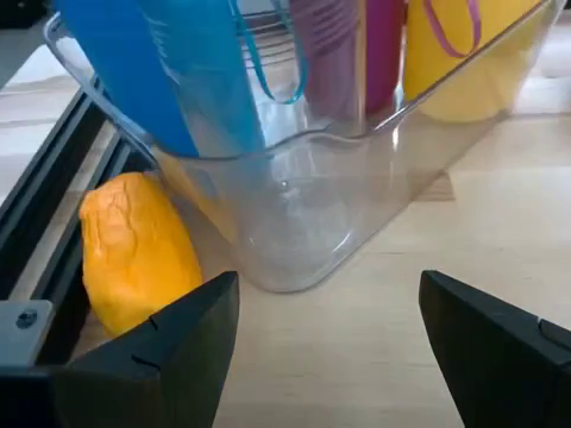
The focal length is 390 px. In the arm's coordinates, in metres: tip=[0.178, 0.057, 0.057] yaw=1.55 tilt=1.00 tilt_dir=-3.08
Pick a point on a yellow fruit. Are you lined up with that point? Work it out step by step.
Yellow fruit: at (142, 271)
Where the gripper would land, going straight down: (343, 365)
Offset right in the picture ~ -0.082 m
Offset up in the picture ~ 0.030 m
Picture right, in the arm's axes = (cos(yaw), sin(yaw)) = (cos(1.55), sin(1.55)) = (0.021, 1.000)
Picture up, in the arm's axes = (-sin(yaw), cos(yaw)) = (-1.000, 0.021)
Move = offset right * picture right + offset up * picture up = -0.082 * (0.021, 1.000) + 0.030 * (-1.000, 0.021) = (-0.032, -0.081) m
Goal = tip + move = (0.178, 0.057) + (-0.032, -0.081) = (0.146, -0.024) m
Distance to move = sqrt((-0.032)**2 + (-0.081)**2) = 0.087 m
Lined up (within 0.02 m)? 0.087 >= 0.02, so no
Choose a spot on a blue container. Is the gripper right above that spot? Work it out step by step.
Blue container: at (105, 23)
Where the gripper would land, going straight down: (343, 365)
Offset right in the picture ~ -0.081 m
Offset up in the picture ~ 0.100 m
Picture right, in the arm's axes = (cos(yaw), sin(yaw)) = (cos(1.55), sin(1.55)) = (0.021, 1.000)
Picture up, in the arm's axes = (-sin(yaw), cos(yaw)) = (-1.000, 0.021)
Move = offset right * picture right + offset up * picture up = -0.081 * (0.021, 1.000) + 0.100 * (-1.000, 0.021) = (-0.102, -0.079) m
Goal = tip + move = (0.178, 0.057) + (-0.102, -0.079) = (0.076, -0.022) m
Distance to move = sqrt((-0.102)**2 + (-0.079)**2) = 0.129 m
Lined up (within 0.02 m)? 0.129 >= 0.02, so no
